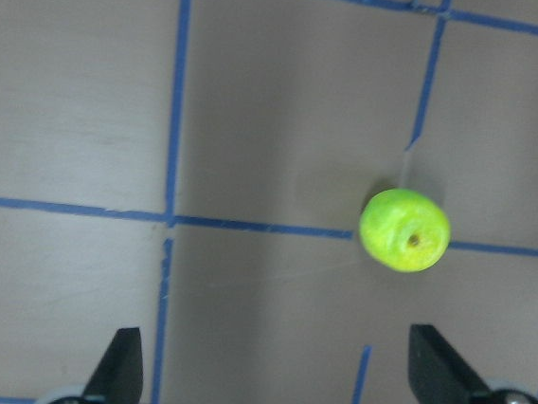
**Question:** Can you tell me the distance from the gripper's fingers to the green apple at pixel (404,229)?
**Answer:** 31.9 cm

